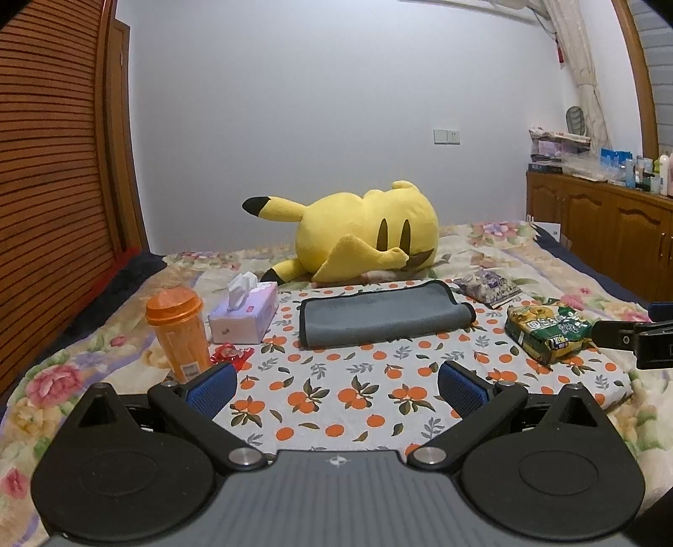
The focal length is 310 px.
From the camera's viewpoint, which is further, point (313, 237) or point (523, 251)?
point (523, 251)

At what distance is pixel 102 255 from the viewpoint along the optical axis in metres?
0.74

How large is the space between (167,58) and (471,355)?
2.20 m

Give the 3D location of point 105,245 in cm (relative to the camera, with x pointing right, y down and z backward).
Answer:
(-71.9, -14.0, -75.7)

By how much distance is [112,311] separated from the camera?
606 mm

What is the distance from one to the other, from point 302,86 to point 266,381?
5.525 ft

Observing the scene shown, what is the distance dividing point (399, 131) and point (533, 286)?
4.362 ft

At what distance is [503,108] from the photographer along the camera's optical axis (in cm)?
154.0

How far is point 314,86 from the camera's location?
1.50 m

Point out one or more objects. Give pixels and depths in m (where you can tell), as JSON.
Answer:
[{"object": "bed", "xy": [84, 358], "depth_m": 0.426}, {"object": "red wrapper", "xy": [231, 354]}, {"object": "yellow plush", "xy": [362, 236], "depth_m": 0.756}, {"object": "orange-print cloth", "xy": [337, 391], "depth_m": 0.386}, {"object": "towel", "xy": [383, 320], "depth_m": 0.519}]

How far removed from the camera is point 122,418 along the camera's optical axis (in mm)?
66

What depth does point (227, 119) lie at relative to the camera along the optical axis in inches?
60.49

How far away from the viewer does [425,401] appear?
1.153 ft

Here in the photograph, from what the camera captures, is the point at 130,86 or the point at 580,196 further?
the point at 130,86

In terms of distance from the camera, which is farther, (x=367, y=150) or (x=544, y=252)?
(x=367, y=150)

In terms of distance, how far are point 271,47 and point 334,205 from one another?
1.40 meters

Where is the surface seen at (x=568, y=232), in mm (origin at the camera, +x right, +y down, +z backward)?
(1279, -332, -1387)

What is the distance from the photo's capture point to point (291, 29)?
4.381 feet
